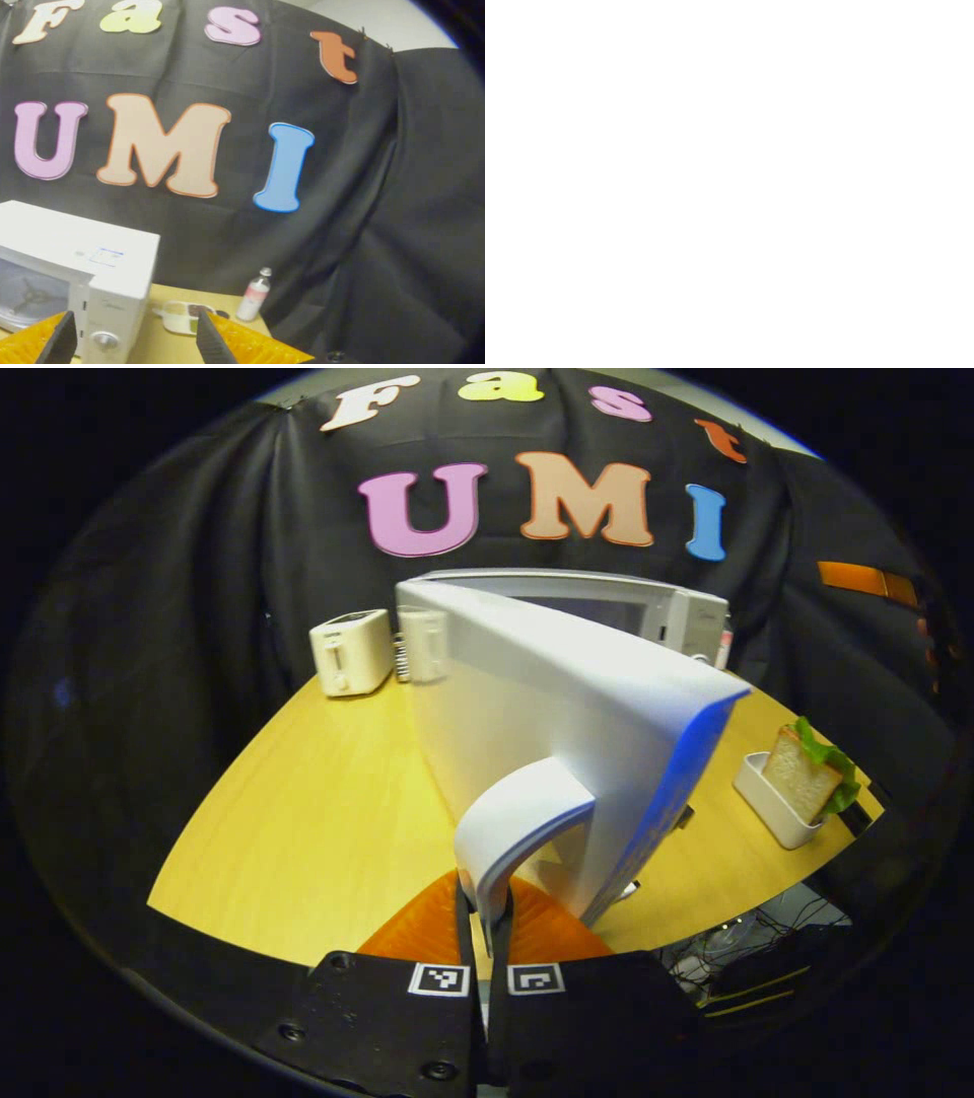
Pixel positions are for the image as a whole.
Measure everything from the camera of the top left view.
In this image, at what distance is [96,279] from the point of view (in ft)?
0.93

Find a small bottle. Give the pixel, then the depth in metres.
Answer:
(255, 295), 0.679 metres

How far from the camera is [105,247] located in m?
0.40

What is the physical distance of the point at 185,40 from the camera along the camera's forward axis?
2.448 ft

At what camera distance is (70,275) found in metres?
0.28

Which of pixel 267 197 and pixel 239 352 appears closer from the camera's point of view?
pixel 239 352

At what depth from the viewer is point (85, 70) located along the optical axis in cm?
66.1

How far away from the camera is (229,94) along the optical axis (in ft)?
2.55

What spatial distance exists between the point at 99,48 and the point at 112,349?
985mm

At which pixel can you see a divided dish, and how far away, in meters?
[179,315], 0.592 meters

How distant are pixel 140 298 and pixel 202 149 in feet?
1.83

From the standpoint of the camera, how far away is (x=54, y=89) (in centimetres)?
63.2

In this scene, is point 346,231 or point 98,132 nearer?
point 98,132

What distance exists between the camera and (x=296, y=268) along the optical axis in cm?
88.1

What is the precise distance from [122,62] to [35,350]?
0.89m

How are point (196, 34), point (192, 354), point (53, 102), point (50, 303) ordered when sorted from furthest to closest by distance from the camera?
point (196, 34)
point (53, 102)
point (192, 354)
point (50, 303)

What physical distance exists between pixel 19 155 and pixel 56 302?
58.7 centimetres

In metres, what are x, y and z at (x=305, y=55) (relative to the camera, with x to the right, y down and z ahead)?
(0.298, -0.534, 0.837)

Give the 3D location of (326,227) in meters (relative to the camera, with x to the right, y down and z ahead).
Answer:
(0.321, 0.169, 0.886)
